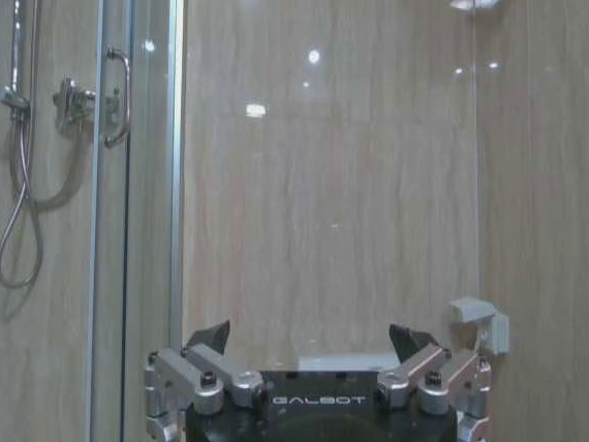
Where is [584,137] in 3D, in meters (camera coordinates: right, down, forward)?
(0.711, -0.153, 0.824)

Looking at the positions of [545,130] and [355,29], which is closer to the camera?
[545,130]

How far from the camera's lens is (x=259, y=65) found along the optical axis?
1157 mm

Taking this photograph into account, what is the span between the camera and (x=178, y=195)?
3.385 ft

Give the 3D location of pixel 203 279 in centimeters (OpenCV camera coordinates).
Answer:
(-28.6, 13.6, 104.2)

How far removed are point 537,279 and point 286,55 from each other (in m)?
0.932

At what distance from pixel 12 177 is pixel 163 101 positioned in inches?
19.38

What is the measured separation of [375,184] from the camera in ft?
3.743

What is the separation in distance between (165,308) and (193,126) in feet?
1.457

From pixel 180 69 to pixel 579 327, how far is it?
4.014 feet

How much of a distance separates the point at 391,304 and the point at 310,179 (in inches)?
15.90

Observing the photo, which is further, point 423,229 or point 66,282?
point 423,229

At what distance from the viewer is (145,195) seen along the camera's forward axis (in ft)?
2.749

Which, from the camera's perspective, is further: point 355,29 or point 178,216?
point 355,29

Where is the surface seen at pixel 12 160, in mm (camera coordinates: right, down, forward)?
(-861, -138, 1033)

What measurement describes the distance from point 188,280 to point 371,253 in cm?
58.5

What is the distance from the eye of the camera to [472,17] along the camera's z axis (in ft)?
4.059

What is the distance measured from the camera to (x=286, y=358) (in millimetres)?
1032

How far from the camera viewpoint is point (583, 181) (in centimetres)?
82.1

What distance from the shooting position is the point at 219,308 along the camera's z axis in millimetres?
1035

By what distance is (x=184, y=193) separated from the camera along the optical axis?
3.515ft
